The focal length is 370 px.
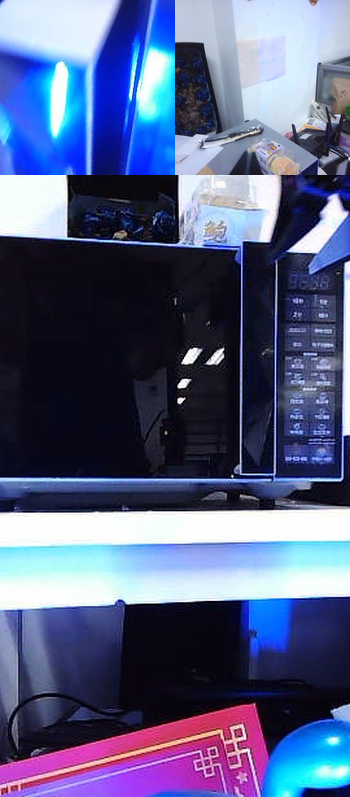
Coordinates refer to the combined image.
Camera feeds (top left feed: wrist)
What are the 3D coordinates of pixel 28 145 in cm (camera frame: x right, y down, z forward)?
(-2.1, 2.1, 13.5)

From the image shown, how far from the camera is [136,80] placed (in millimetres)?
143

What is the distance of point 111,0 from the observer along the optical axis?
11.4 cm

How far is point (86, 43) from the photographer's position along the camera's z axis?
3.97 inches

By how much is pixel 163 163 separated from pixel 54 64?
94mm

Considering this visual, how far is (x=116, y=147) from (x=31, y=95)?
81 mm

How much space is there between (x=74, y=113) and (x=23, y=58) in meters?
0.023

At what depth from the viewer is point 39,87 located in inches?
4.31

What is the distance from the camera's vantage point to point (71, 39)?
10.2cm

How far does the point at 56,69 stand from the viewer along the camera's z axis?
4.00 inches

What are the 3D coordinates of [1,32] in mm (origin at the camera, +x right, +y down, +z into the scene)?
(-24, -15, 104)

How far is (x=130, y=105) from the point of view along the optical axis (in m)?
0.155

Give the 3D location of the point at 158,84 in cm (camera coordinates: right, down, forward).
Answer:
(2.6, -0.1, 14.0)

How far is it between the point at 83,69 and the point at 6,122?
43mm

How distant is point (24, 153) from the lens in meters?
0.139

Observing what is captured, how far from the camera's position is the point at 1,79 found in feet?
0.369
